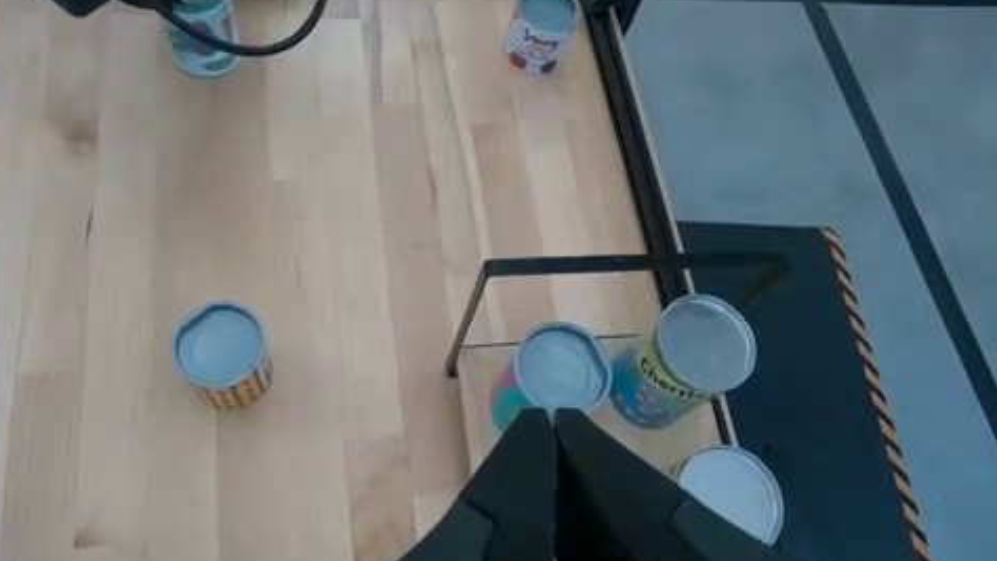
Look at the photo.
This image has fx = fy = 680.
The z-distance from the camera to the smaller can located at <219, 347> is 48.4 cm.
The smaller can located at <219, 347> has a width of 6.1 cm.
